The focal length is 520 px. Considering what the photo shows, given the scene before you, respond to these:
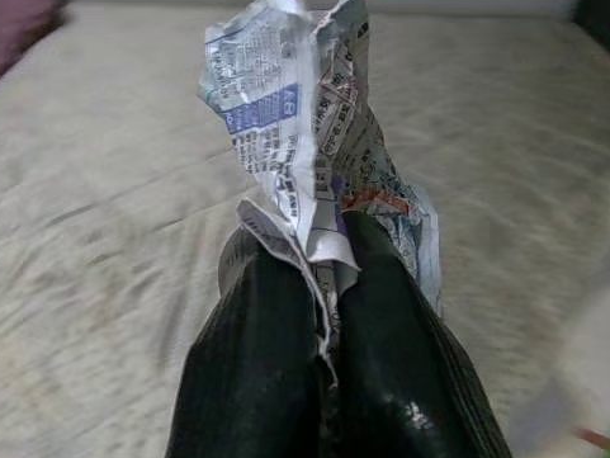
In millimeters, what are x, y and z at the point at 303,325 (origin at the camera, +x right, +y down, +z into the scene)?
(0, 11, 62)

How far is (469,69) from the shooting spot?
3.287 ft

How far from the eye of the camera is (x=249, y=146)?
90mm

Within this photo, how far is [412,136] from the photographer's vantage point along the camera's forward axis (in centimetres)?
83.1

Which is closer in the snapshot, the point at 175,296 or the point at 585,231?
the point at 175,296

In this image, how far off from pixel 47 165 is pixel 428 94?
64.2 centimetres

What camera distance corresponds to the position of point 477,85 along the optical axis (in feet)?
3.138

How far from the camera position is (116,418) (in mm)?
445

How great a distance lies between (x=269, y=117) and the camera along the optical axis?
0.290 feet

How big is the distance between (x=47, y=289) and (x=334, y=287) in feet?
1.834

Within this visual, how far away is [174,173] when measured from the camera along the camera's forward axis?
0.714 m

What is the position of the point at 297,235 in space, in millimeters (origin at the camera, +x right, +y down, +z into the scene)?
(-1, 1, 71)

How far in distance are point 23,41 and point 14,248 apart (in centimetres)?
59.0

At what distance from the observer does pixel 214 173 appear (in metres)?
0.719

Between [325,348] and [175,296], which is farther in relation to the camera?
[175,296]

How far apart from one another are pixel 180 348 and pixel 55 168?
37.4 centimetres

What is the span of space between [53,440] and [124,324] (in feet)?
0.411

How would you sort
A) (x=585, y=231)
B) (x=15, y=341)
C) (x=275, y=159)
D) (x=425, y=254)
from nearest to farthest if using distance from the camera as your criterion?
(x=275, y=159) < (x=425, y=254) < (x=15, y=341) < (x=585, y=231)

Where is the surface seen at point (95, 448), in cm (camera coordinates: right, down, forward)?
(-17.4, 18.2, 42.5)

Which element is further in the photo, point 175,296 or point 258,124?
point 175,296

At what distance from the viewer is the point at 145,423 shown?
0.444 m

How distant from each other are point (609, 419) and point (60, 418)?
417 mm

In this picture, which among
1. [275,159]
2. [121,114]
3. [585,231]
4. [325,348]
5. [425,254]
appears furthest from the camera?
[121,114]
